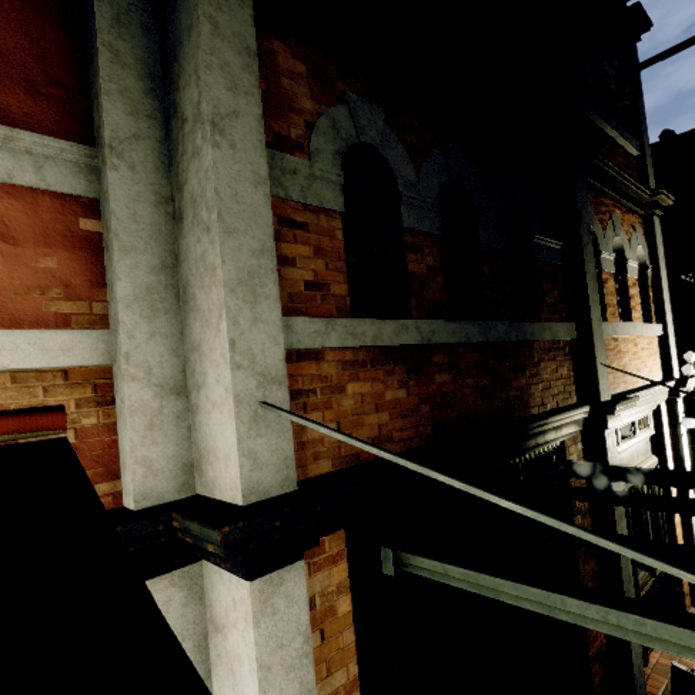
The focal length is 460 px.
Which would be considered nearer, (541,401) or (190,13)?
(190,13)

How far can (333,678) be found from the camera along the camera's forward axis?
2.38 m

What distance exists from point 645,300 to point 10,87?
24.9ft

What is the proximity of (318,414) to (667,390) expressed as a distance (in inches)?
231

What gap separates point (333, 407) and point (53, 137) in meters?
1.89

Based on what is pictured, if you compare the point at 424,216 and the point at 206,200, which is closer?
the point at 206,200

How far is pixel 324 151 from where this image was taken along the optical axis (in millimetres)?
2748

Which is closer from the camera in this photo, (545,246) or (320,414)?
(320,414)

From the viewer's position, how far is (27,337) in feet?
6.67

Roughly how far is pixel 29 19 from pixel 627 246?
21.6ft

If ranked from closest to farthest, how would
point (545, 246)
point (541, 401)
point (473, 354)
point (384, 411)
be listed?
point (384, 411) < point (473, 354) < point (541, 401) < point (545, 246)

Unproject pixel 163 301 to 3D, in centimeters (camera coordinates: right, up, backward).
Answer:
(-91, 22, -234)

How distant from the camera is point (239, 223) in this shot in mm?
2154

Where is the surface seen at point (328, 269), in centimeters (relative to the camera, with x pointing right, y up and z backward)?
(-10, 46, -269)

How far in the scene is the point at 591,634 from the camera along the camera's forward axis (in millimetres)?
4394

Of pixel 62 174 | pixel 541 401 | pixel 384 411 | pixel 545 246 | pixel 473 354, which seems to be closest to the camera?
pixel 62 174

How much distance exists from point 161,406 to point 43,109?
149 cm

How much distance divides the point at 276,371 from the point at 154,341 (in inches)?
24.6

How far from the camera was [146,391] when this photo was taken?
224 cm

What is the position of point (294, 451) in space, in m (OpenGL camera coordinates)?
(-0.27, -0.55, -2.39)

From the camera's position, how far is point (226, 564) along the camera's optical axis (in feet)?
6.58

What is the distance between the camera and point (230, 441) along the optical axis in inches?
81.2

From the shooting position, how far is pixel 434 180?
345 centimetres
